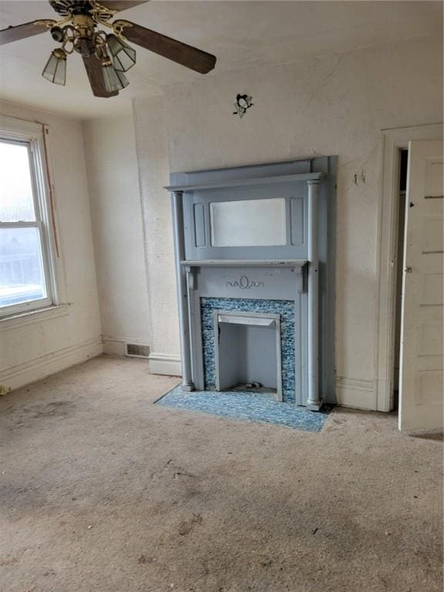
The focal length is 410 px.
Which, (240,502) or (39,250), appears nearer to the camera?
(240,502)

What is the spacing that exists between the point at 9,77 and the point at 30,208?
1180 millimetres

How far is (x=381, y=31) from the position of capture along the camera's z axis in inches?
94.0

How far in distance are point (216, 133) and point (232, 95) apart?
0.29m

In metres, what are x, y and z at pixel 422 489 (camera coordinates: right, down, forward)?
(1.03, 1.00, 2.09)

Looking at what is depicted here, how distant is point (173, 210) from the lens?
3236 millimetres

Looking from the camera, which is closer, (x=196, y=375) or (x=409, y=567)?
(x=409, y=567)

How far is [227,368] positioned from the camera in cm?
342

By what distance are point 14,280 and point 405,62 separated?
3.49m

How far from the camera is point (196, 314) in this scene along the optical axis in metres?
3.36

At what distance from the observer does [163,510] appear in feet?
6.59

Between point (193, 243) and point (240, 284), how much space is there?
0.52 metres

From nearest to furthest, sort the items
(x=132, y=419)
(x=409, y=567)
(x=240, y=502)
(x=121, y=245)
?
(x=409, y=567)
(x=240, y=502)
(x=132, y=419)
(x=121, y=245)

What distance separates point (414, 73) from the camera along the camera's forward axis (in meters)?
2.53

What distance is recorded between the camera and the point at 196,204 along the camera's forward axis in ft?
10.5

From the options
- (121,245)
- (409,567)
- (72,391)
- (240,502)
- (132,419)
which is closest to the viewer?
(409,567)

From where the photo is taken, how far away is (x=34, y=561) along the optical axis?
5.71 feet

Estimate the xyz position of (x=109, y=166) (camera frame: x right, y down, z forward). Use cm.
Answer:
(-116, -133, 416)

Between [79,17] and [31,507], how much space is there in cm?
222

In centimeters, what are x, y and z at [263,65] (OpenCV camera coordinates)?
(29, -163, 287)

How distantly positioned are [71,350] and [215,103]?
2767 mm

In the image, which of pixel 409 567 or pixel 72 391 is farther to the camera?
pixel 72 391

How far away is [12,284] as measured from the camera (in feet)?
12.0
